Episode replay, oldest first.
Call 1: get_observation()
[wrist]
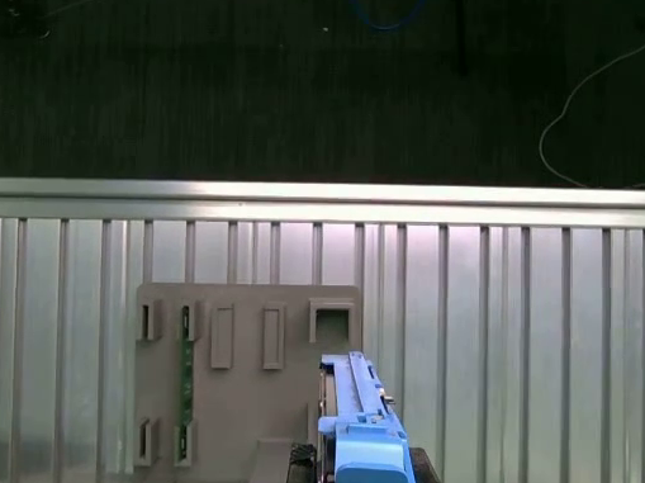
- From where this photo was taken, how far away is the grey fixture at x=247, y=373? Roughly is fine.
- approximately 45 cm
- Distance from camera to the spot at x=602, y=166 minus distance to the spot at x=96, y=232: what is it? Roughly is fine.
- approximately 83 cm
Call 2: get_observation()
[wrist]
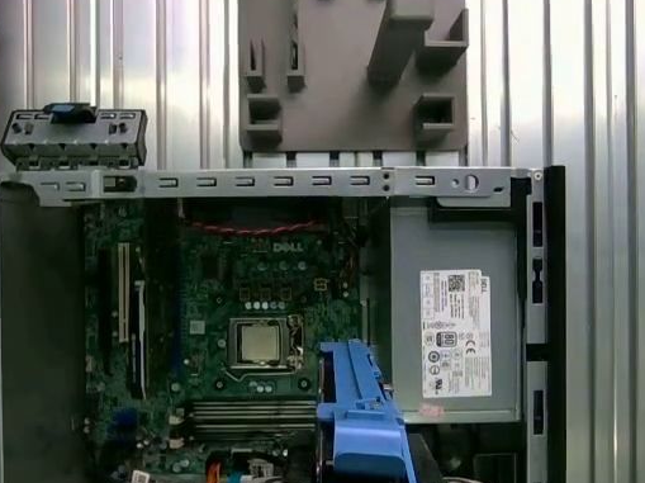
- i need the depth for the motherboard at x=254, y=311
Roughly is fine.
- approximately 44 cm
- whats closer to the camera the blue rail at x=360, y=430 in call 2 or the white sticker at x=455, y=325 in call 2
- the blue rail
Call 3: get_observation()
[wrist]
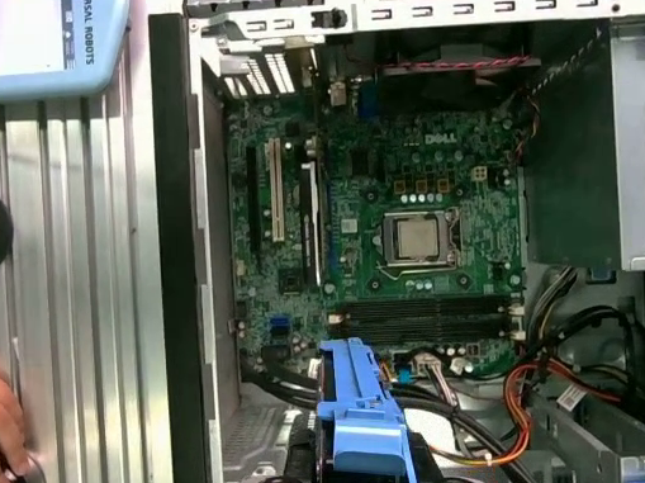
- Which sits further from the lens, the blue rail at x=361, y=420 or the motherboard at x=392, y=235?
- the motherboard
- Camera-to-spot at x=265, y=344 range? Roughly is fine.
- approximately 43 cm
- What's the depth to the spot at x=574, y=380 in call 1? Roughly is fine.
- approximately 47 cm
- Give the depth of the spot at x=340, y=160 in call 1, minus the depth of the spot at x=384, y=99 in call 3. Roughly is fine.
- 95 cm
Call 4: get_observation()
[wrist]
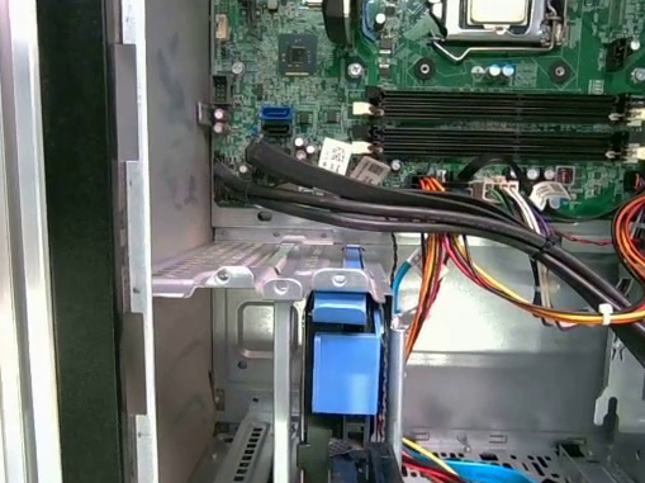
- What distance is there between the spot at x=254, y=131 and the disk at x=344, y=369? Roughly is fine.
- approximately 18 cm
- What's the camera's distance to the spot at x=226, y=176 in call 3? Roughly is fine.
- approximately 44 cm
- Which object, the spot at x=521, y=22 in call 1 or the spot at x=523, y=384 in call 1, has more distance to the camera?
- the spot at x=521, y=22 in call 1
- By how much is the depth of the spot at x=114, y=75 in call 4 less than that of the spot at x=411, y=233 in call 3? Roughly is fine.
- 28 cm
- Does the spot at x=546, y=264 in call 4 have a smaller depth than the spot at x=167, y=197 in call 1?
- yes
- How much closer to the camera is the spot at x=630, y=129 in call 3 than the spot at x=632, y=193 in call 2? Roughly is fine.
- 18 cm
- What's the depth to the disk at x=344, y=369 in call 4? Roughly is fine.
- approximately 16 cm
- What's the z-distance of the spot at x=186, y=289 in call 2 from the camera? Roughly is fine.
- approximately 44 cm
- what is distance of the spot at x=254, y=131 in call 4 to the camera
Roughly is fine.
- approximately 29 cm
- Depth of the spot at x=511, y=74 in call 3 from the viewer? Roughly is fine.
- approximately 30 cm
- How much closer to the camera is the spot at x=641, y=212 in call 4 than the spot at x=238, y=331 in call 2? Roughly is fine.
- 16 cm
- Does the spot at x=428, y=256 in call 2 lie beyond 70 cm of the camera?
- no
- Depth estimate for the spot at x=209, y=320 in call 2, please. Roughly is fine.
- approximately 44 cm
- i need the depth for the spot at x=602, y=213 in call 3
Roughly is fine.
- approximately 30 cm
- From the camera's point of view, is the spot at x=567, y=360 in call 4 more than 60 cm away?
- no
